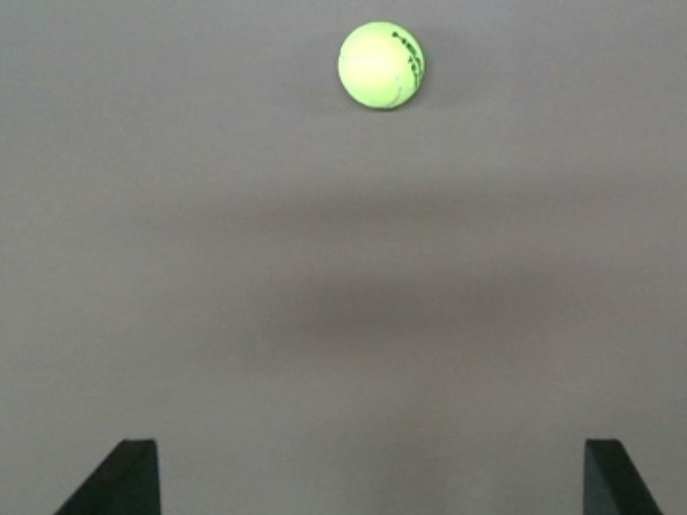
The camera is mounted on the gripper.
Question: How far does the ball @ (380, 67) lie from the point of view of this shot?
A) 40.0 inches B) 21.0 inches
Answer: B

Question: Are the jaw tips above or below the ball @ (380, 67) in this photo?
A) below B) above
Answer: A

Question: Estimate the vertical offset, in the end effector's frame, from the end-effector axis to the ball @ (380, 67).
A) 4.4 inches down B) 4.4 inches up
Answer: B

